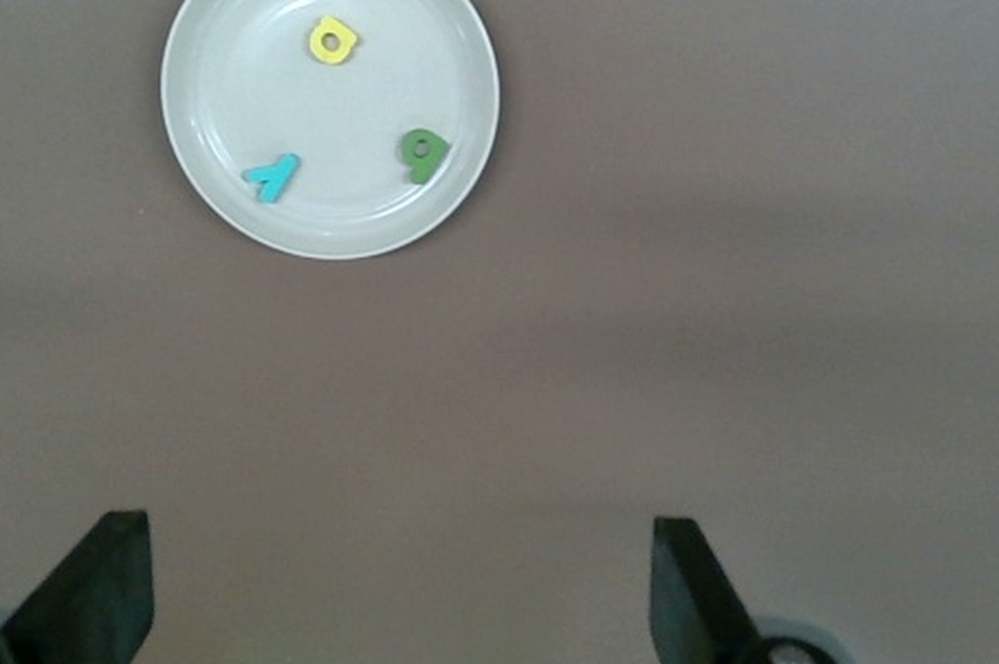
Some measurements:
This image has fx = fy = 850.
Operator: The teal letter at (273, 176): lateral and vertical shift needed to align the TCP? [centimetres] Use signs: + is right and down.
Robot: -10.5, -4.7
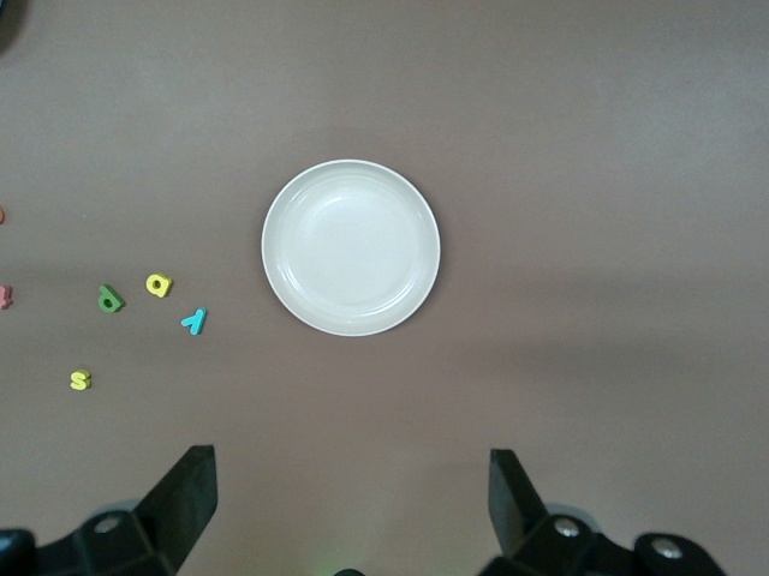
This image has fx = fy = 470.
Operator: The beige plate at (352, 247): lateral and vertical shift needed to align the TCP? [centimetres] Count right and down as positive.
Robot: -2.6, -6.4
